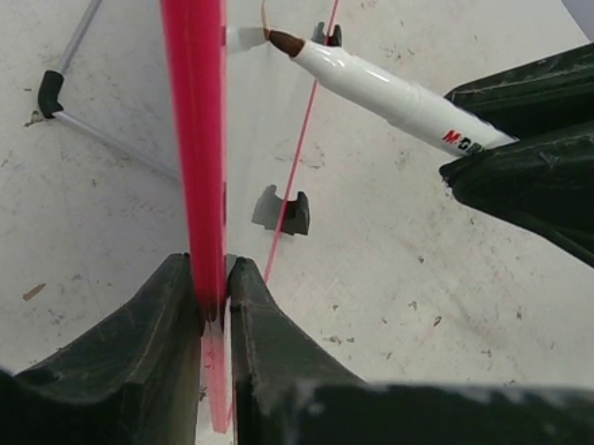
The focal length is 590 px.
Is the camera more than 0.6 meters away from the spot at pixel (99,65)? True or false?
false
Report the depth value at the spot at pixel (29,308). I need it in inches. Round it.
10 inches
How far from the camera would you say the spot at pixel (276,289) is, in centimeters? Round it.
35 centimeters
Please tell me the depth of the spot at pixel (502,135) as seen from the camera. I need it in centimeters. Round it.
14 centimeters
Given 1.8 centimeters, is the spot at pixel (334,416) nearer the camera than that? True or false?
false
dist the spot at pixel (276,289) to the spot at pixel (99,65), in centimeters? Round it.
17 centimeters
